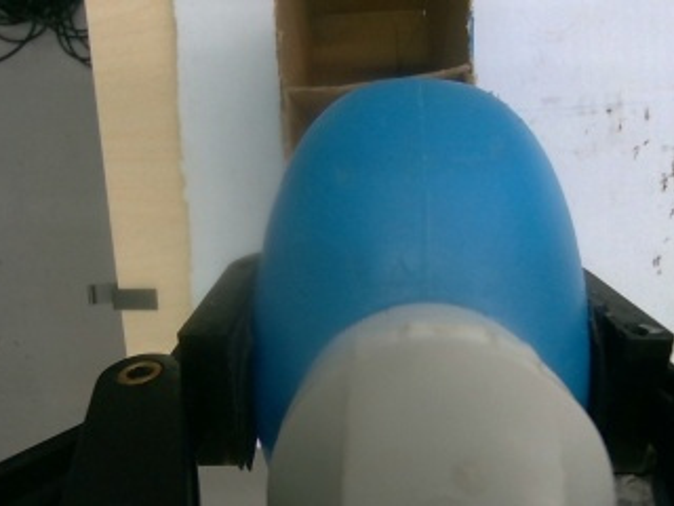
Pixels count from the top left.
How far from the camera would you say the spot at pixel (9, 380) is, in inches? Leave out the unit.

47.0

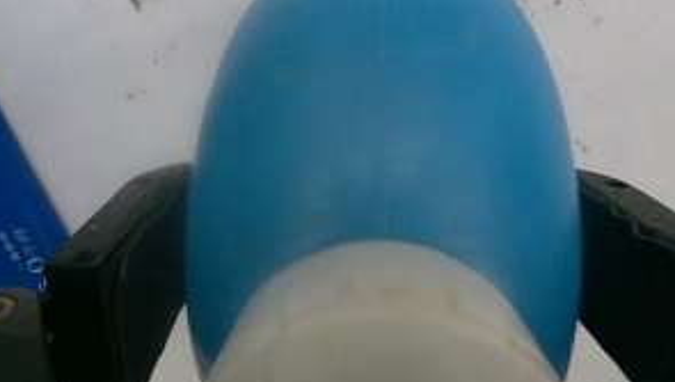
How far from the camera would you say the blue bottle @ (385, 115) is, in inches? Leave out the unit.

2.9

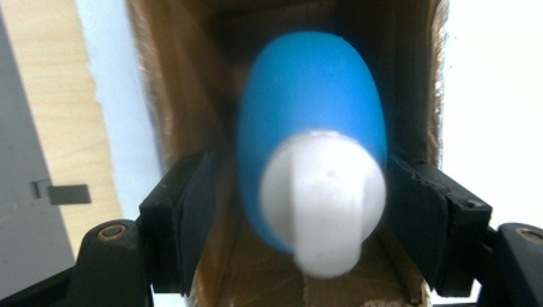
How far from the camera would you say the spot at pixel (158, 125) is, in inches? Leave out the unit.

4.2

